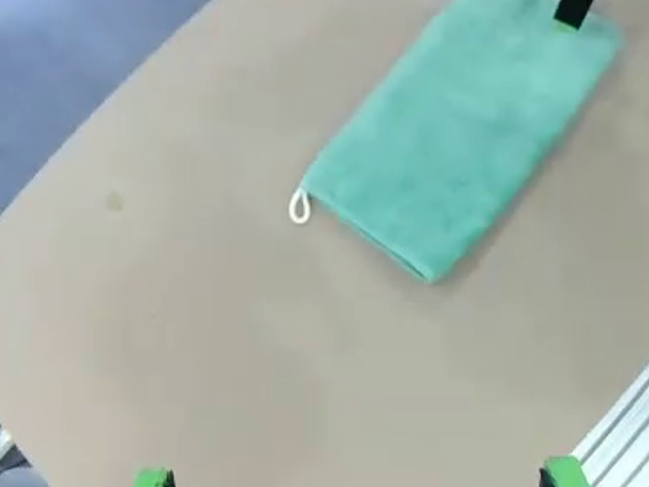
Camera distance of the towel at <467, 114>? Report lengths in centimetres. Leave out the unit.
62.5
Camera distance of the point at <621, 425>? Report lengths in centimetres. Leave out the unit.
66.8
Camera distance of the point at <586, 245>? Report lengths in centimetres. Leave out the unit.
58.4
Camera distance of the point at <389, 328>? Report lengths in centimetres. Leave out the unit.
59.0
